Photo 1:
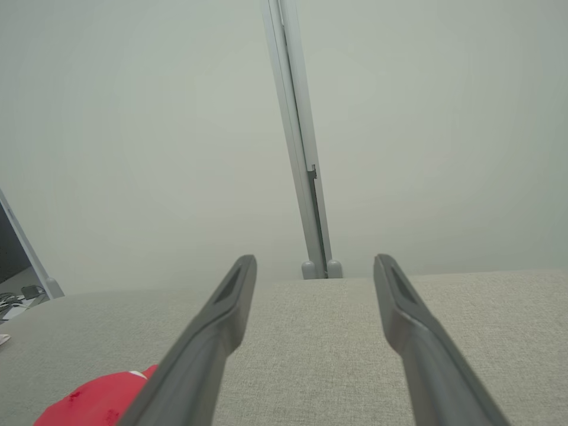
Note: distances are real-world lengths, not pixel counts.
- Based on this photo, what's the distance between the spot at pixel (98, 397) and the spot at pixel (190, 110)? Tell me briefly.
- Approximately 63.8 centimeters.
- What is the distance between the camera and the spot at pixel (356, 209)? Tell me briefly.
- It's 71.1 centimeters away.
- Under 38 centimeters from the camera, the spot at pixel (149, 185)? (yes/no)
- no
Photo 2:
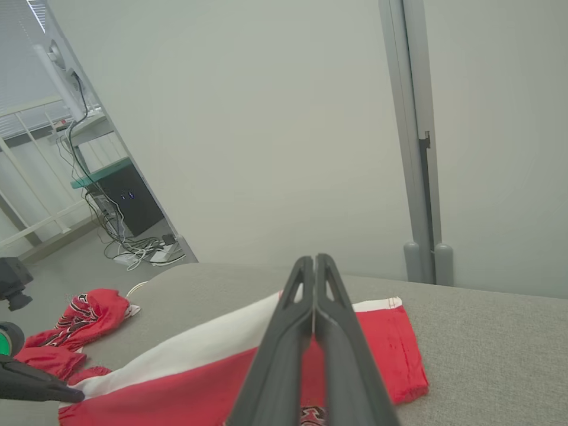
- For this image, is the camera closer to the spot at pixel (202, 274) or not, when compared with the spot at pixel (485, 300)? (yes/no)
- no
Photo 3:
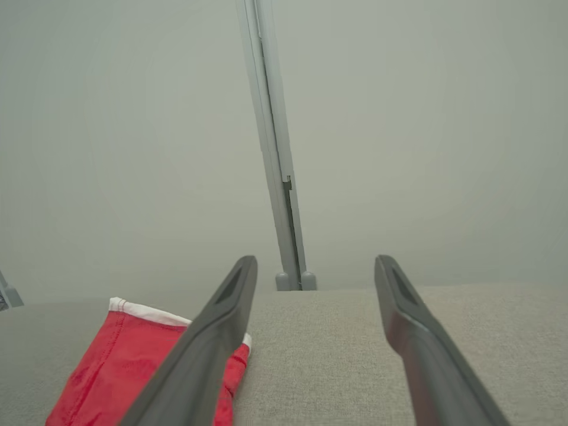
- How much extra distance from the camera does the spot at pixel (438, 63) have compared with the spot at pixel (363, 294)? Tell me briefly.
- Depth difference is 14.5 centimeters.
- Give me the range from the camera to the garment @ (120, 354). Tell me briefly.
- Approximately 27.8 centimeters.
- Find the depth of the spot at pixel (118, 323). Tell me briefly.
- About 30.6 centimeters from the camera.
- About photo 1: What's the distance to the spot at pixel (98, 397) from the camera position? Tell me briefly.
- Roughly 24.6 centimeters.
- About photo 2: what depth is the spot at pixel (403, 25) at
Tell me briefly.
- Its depth is about 49.5 centimeters.
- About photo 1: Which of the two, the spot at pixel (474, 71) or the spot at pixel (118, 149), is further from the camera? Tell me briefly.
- The spot at pixel (118, 149) is farther.
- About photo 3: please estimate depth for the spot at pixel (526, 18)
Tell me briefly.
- I'd say 51.6 centimeters.
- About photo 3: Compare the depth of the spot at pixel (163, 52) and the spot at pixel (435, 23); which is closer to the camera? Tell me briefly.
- The spot at pixel (435, 23) is the nearer one.
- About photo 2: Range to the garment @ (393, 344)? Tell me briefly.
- The garment @ (393, 344) sits about 30.1 centimeters away.
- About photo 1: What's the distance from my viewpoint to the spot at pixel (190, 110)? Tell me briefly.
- Roughly 73.8 centimeters.
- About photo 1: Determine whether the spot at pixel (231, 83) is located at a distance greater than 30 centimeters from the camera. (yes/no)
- yes
